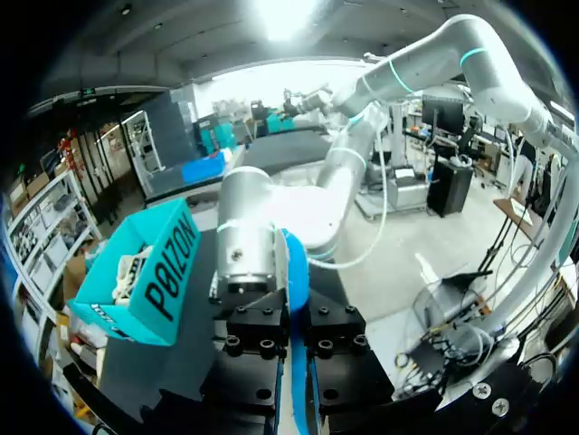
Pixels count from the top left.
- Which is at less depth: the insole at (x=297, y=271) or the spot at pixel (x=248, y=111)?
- the insole at (x=297, y=271)
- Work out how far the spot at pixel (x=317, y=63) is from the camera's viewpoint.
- 3.8 m
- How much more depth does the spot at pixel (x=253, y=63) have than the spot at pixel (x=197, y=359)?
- 3.3 m
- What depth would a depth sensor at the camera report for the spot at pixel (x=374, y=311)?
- 1.0 m
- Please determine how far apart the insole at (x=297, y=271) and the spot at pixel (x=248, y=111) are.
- 5.4 m
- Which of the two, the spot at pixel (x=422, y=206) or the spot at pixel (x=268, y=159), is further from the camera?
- the spot at pixel (x=422, y=206)
